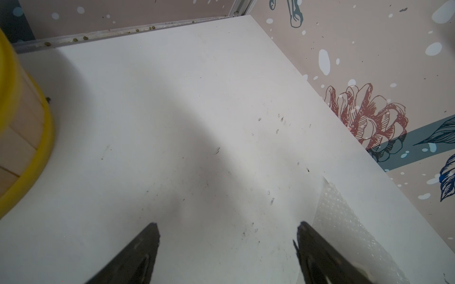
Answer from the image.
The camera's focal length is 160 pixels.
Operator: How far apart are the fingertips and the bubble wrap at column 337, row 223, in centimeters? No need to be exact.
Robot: 26 cm
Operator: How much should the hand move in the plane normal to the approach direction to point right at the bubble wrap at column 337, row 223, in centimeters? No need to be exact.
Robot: right by 18 cm and down by 15 cm
